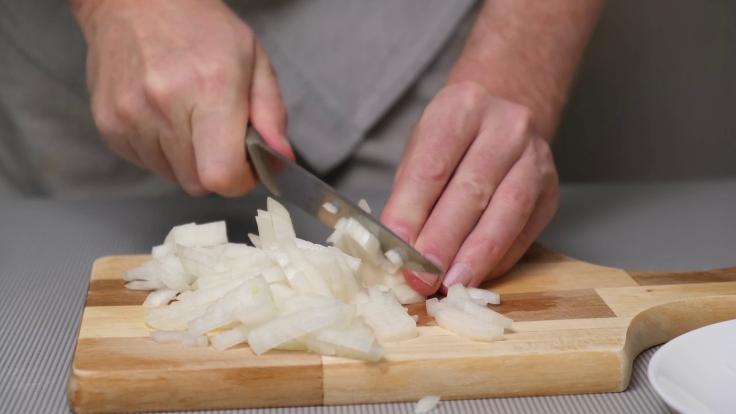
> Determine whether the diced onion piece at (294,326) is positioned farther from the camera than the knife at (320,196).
nope
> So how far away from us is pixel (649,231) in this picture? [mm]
739
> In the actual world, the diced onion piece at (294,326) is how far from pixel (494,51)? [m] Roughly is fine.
0.30
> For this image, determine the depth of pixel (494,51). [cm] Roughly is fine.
74
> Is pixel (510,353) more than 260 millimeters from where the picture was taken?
yep
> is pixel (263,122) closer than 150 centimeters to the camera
yep
